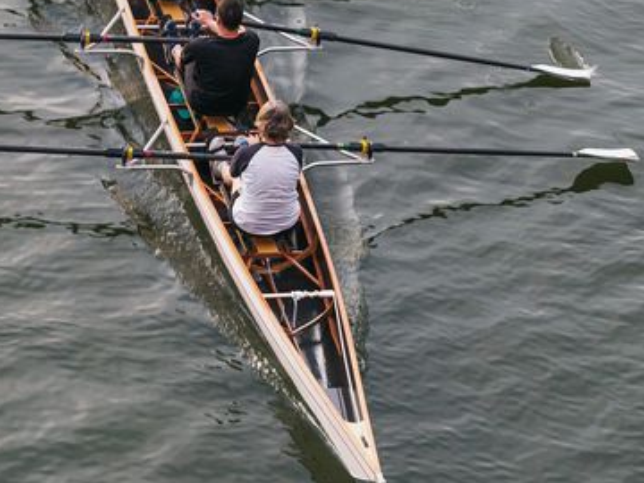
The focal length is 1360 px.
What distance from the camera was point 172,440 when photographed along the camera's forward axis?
1257 centimetres

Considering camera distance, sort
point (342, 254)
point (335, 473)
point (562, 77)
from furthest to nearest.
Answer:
point (562, 77) → point (342, 254) → point (335, 473)

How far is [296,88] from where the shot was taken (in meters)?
17.0

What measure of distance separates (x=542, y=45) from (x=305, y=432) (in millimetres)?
7800

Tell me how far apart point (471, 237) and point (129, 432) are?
187 inches

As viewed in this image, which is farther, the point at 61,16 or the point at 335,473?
the point at 61,16

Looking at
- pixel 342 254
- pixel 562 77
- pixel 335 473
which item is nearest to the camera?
pixel 335 473

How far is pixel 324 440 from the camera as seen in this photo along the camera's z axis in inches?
497

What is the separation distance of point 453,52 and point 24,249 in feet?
21.2

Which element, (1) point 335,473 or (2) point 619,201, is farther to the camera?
(2) point 619,201

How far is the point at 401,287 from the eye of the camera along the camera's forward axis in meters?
14.5

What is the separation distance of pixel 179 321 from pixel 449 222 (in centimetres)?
349

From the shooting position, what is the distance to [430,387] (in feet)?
43.9

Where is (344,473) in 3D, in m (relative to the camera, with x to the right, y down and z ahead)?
(0.20, 2.10, 12.44)

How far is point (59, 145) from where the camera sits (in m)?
15.6

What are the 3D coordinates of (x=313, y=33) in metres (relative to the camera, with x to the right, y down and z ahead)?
(-0.09, -2.43, 15.85)

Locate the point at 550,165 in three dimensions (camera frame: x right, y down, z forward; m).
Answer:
(2.75, -0.92, 16.58)

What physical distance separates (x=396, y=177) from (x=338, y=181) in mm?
701

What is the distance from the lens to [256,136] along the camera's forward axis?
48.4ft

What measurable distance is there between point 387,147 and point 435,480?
3.74 metres

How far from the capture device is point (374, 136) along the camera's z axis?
16.5 meters

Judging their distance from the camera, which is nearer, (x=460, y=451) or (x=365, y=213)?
(x=460, y=451)

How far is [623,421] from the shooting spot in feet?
43.8
